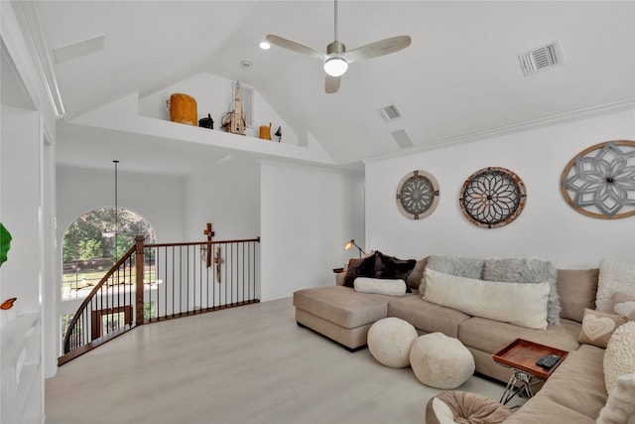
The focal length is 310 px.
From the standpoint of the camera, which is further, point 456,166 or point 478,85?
point 456,166

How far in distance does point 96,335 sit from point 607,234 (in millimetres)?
9381

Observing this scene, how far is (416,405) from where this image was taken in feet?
7.38

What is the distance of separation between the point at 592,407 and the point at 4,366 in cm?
259

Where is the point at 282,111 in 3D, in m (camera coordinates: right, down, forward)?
(-0.58, -1.66, 5.06)

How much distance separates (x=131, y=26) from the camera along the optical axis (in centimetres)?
201

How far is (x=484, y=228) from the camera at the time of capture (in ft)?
12.7

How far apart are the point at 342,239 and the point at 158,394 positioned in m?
4.43

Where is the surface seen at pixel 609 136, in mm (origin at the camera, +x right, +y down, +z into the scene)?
(2867, -740, 3004)

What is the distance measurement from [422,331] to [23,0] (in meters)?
3.63

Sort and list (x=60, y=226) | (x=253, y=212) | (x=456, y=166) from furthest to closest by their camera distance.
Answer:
(x=60, y=226) > (x=253, y=212) > (x=456, y=166)

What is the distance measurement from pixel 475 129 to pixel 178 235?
7200 millimetres

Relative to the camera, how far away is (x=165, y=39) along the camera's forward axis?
243 centimetres

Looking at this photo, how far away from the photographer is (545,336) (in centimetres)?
243

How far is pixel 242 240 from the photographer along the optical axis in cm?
503

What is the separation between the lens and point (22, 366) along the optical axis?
183 centimetres

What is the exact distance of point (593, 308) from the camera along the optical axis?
2.59m

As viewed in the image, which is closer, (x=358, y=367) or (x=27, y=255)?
(x=27, y=255)

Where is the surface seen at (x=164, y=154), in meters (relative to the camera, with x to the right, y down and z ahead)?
(-2.67, -1.00, 5.33)

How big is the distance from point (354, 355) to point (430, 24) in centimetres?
333

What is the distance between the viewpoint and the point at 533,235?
3.47m

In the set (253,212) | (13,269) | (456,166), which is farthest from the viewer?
(253,212)

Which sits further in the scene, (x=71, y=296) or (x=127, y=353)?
(x=71, y=296)
